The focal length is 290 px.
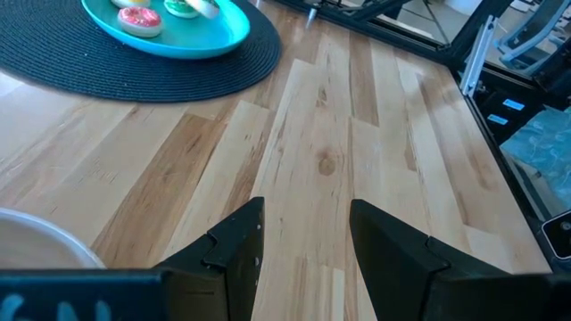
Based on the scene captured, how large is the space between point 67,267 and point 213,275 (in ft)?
0.504

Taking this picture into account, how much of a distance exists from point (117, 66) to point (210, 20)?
17.6cm

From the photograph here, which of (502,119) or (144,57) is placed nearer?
(144,57)

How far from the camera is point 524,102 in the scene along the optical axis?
2.091 feet

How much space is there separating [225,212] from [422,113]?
13.81 inches

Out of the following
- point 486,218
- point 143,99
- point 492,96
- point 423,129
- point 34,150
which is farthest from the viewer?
point 492,96

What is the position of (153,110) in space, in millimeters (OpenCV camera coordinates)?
(-133, -52, 284)

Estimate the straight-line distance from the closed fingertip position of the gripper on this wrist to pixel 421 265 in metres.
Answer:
0.051

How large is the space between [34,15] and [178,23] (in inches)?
6.16

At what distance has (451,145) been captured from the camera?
40.3cm

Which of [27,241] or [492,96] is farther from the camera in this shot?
[492,96]

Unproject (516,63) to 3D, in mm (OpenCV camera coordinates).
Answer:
(528, -229, 660)

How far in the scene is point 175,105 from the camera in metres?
0.297

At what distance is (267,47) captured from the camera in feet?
1.418

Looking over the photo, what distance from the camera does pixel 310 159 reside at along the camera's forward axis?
30.2cm

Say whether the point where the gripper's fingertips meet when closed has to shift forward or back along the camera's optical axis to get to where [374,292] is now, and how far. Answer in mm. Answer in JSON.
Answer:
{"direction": "back", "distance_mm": 23}

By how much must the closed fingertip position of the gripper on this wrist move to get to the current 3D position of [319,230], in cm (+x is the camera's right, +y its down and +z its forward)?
(1.7, 3.9, 13.8)

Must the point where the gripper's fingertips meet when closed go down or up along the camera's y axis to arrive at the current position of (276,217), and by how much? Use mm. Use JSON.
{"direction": "down", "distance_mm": 27}

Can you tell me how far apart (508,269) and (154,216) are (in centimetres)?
32.9

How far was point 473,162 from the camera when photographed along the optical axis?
39.2cm

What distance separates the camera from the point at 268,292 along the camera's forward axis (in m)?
0.201

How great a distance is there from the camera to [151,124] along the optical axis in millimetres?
271

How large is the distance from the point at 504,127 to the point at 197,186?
745 millimetres

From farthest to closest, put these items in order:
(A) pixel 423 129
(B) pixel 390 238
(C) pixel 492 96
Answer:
(C) pixel 492 96, (A) pixel 423 129, (B) pixel 390 238

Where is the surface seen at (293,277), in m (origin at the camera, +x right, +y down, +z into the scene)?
(0.004, 0.085, 0.213)

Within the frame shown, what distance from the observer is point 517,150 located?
2.101m

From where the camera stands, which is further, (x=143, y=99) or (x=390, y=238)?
(x=143, y=99)
